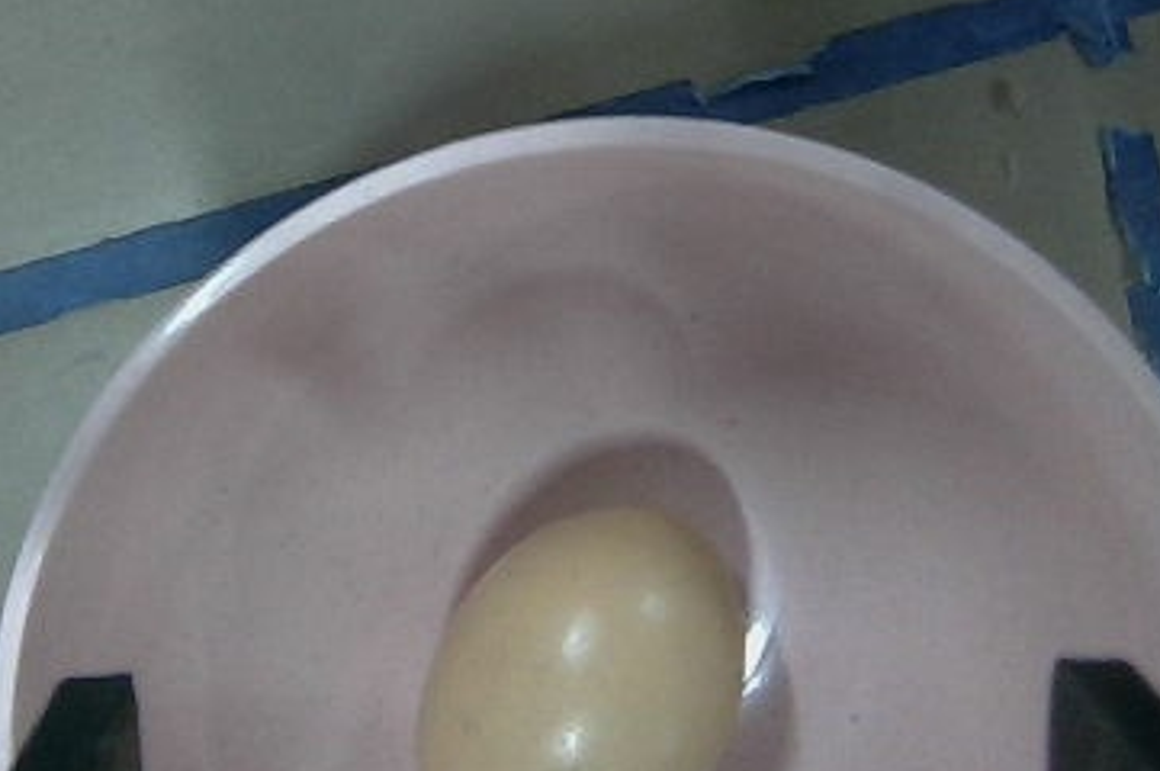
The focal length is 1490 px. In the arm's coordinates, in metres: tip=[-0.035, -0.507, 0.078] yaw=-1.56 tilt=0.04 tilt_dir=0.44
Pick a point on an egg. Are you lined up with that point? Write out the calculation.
Egg: pixel (576, 717)
Spot straight below the gripper: (561, 551)
Gap right in the picture ≈ 0.001 m
Gap up in the picture ≈ -0.020 m
Picture right, in the arm's axes = (cos(yaw), sin(yaw)) = (cos(-1.56), sin(-1.56)) = (0.011, -1.000)
Picture up, in the arm's axes = (-sin(yaw), cos(yaw)) = (1.000, 0.011)
Move = gap right * picture right + gap up * picture up = 0.001 * (0.011, -1.000) + (-0.020) * (1.000, 0.011) = (-0.020, -0.001) m
New position = tip + move = (-0.035, -0.507) + (-0.020, -0.001) = (-0.055, -0.508) m
Distance to move = sqrt((-0.020)^2 + (-0.001)^2) = 0.02002 m
Lined up (within 0.02 m)? 0.02002 >= 0.02, so no
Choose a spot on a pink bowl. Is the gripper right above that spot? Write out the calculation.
Pink bowl: pixel (750, 332)
Spot straight below the gripper: (561, 551)
Gap right in the picture ≈ 0.028 m
Gap up in the picture ≈ 0.030 m
Picture right, in the arm's axes = (cos(yaw), sin(yaw)) = (cos(-1.56), sin(-1.56)) = (0.011, -1.000)
Picture up, in the arm's axes = (-sin(yaw), cos(yaw)) = (1.000, 0.011)
Move = gap right * picture right + gap up * picture up = 0.028 * (0.011, -1.000) + 0.030 * (1.000, 0.011) = (0.030, -0.028) m
New position = tip + move = (-0.035, -0.507) + (0.030, -0.028) = (-0.005, -0.535) m
Distance to move = sqrt(0.030^2 + (-0.028)^2) = 0.041 m
Lined up (within 0.02 m)? 0.041 >= 0.02, so no
